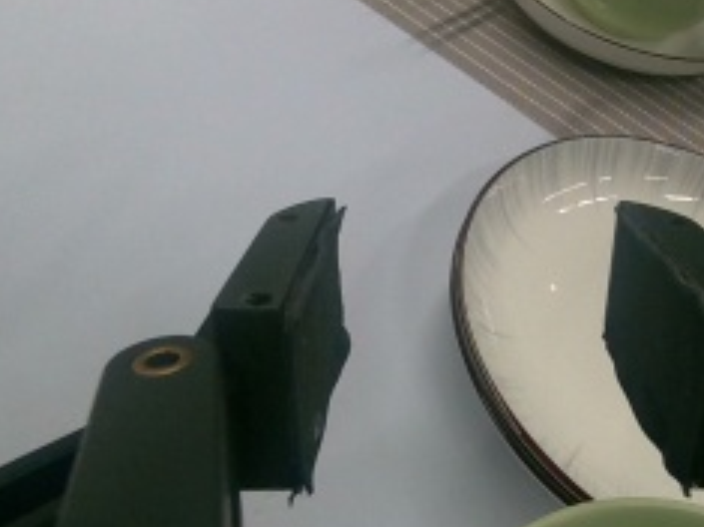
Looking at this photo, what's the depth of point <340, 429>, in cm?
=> 22.2 centimetres.
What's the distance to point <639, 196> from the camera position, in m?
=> About 0.279 metres.
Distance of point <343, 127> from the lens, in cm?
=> It's 31.0 centimetres away.
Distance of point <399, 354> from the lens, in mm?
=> It's about 241 millimetres away.
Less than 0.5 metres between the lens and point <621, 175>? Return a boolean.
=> true
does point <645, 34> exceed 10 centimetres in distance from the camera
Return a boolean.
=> true
